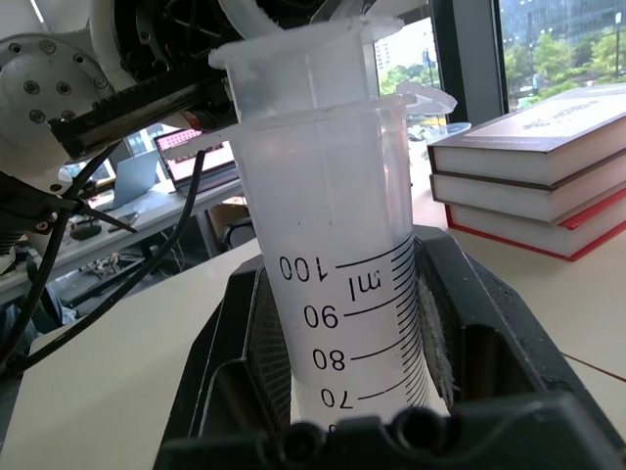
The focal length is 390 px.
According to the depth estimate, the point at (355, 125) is 6.6 centimetres from the camera.
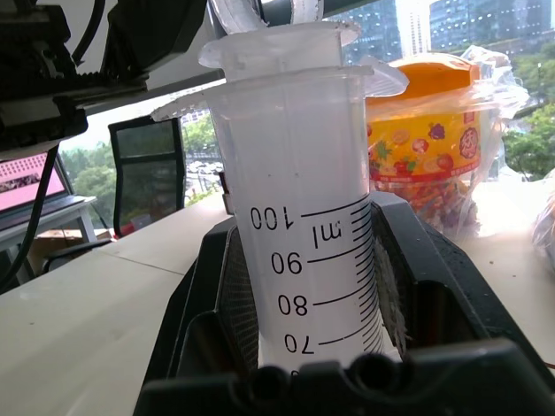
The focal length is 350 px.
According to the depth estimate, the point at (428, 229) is 7.7 centimetres from the camera.
